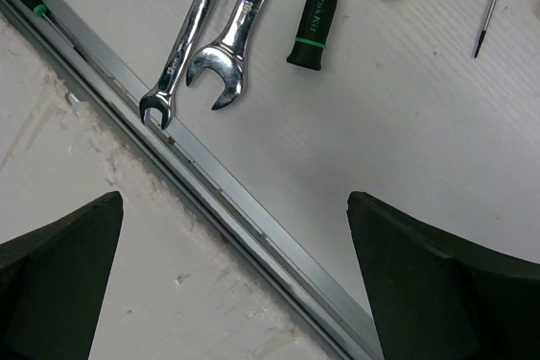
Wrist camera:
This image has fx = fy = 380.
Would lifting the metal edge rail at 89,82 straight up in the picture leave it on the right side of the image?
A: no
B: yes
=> A
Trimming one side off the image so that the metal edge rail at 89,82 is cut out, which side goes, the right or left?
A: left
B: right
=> A
